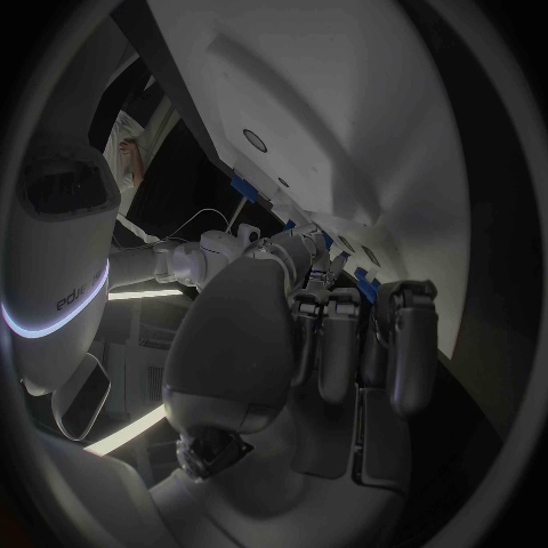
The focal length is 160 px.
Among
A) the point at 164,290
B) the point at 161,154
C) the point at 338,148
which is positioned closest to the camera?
the point at 338,148

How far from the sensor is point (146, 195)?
97.1 centimetres

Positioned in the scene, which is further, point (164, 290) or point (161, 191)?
point (164, 290)

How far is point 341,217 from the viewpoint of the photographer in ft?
0.363

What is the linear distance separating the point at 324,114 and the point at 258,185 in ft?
0.538

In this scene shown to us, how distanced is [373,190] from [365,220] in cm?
1.7

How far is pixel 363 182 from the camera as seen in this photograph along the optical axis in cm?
7.0

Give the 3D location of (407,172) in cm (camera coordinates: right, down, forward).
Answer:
(5.1, -3.2, 4.3)

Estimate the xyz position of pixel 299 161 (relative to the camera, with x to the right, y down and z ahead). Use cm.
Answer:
(1.4, -5.6, 8.6)

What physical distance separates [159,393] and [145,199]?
6.269 ft

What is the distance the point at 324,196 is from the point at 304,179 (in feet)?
0.060

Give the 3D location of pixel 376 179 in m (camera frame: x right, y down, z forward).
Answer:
(0.049, -0.037, 0.062)

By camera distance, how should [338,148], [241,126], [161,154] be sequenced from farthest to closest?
1. [161,154]
2. [241,126]
3. [338,148]

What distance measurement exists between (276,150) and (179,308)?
291.2 centimetres

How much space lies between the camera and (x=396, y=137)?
35 millimetres

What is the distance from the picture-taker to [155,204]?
101.8 centimetres

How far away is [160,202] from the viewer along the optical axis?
3.354 ft

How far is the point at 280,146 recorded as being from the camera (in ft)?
0.283

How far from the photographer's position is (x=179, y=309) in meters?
2.396

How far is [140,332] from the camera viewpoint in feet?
5.474

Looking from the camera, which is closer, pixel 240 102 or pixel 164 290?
pixel 240 102

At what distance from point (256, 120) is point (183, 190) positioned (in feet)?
4.210

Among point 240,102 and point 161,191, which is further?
point 161,191
